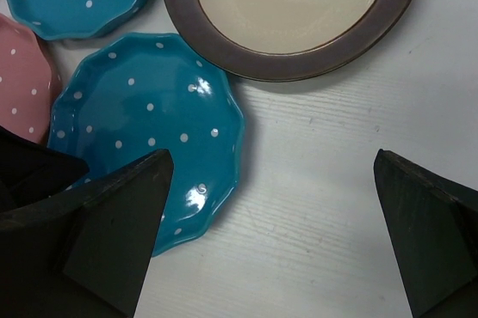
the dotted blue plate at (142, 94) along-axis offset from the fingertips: 0.138 metres.
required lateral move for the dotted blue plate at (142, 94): Left.
